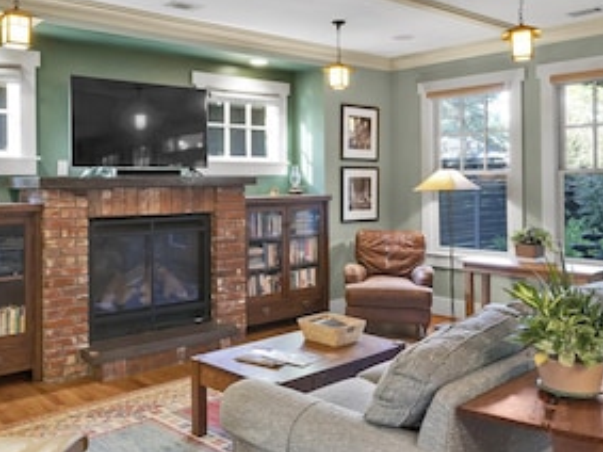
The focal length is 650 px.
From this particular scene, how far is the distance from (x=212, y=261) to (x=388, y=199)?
234 centimetres

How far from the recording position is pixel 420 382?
1.95m

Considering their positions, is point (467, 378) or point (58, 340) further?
point (58, 340)

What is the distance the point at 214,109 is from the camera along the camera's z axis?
19.6 feet

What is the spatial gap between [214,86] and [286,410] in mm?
4144

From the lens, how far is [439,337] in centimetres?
209

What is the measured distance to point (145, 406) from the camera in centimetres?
395

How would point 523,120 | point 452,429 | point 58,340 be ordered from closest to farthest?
point 452,429
point 58,340
point 523,120

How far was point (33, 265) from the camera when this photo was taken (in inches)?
175

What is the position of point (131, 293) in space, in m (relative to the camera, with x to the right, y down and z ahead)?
(-1.29, 0.49, 4.97)

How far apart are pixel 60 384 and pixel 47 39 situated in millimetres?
2533

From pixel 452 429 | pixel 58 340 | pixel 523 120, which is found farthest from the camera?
pixel 523 120

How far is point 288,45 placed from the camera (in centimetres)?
582

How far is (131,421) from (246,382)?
1.56 meters

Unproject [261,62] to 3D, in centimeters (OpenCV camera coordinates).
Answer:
(-38, -154, 603)

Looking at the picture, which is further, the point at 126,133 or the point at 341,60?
the point at 341,60

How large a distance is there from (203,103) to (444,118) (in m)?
2.46

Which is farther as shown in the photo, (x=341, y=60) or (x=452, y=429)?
(x=341, y=60)

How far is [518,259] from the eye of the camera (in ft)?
18.0

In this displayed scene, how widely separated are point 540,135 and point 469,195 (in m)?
0.96

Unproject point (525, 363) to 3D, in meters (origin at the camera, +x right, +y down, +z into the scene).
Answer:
(0.73, 0.44, 2.19)

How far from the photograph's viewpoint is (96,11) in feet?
14.9

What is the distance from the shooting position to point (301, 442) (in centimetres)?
215
